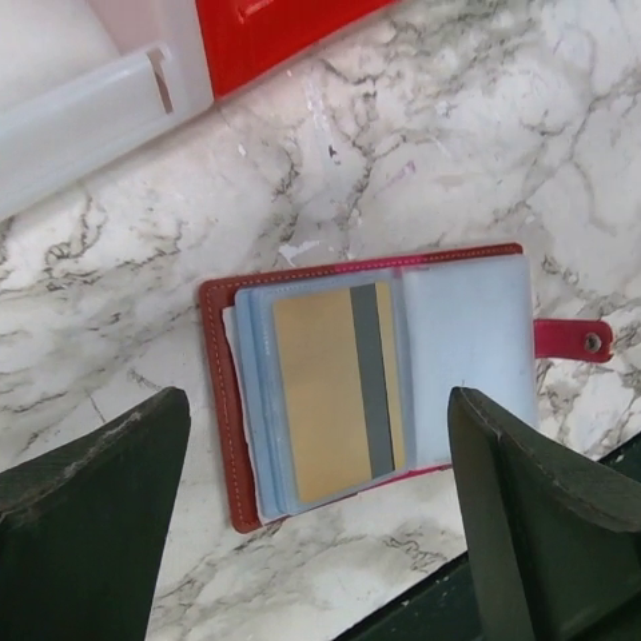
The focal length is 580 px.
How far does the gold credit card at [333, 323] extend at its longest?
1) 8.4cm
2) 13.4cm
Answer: 1
